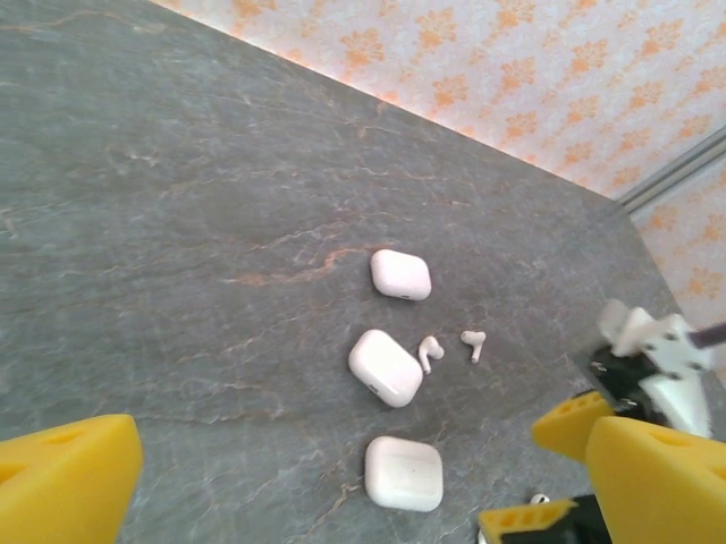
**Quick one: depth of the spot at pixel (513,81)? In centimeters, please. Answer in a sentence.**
Measured from the camera, the spot at pixel (513,81) is 61.8cm away.

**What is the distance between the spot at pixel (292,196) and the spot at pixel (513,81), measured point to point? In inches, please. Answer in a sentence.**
distance from the spot at pixel (292,196) to the spot at pixel (513,81) is roughly 15.8in

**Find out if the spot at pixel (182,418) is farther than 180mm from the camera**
Yep.

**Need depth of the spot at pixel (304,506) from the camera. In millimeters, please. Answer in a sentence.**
Seen from the camera, the spot at pixel (304,506) lies at a depth of 275mm.

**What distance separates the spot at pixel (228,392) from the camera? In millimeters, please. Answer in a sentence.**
In this image, the depth of the spot at pixel (228,392) is roughly 288mm.

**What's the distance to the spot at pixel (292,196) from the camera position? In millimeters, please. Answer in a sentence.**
The distance from the camera to the spot at pixel (292,196) is 407mm.

